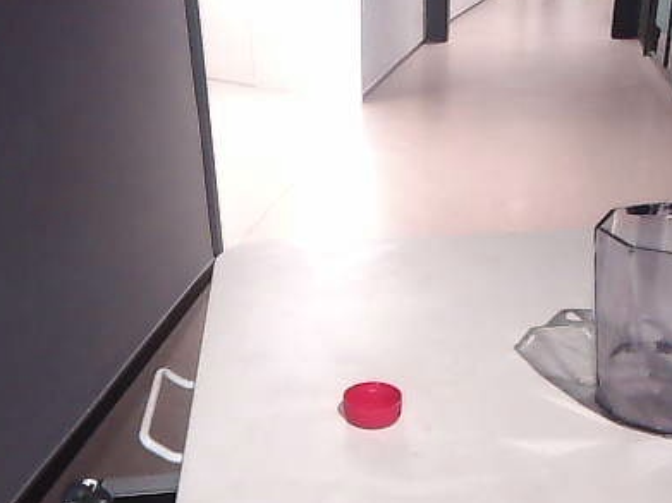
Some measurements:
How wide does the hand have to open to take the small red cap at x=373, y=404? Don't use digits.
three centimetres
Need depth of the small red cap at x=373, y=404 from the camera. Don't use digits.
forty-three centimetres
